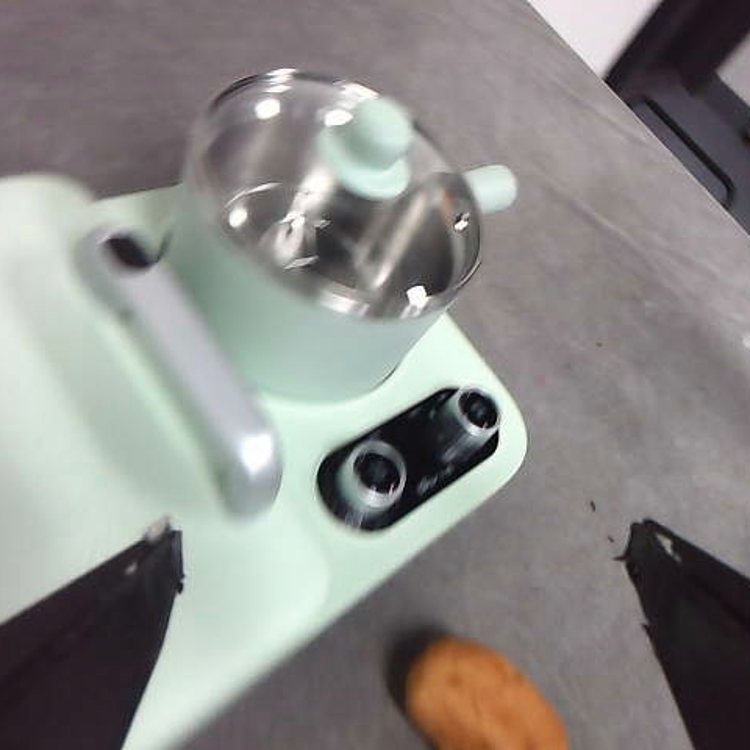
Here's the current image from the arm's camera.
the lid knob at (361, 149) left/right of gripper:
Left
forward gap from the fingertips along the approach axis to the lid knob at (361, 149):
9.7 in
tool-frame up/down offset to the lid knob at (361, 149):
2.1 in up
